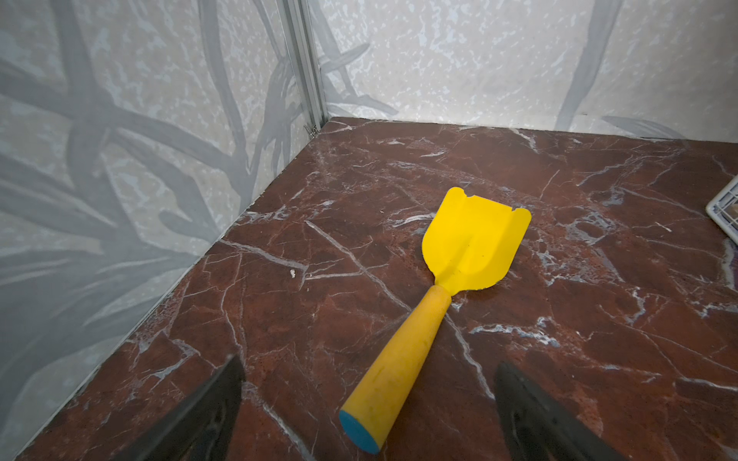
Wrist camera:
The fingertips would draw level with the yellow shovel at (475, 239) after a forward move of 5 inches.
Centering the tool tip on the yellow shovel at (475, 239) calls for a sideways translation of 4 inches right.
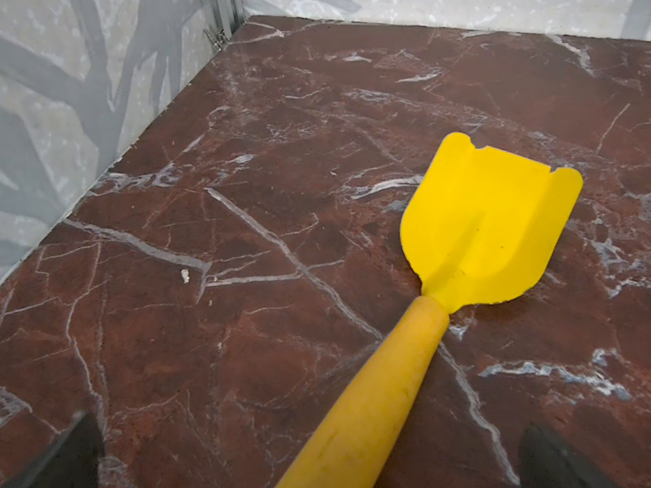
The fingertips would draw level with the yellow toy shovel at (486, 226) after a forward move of 5 inches.
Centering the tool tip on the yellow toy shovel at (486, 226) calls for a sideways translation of 4 inches right.
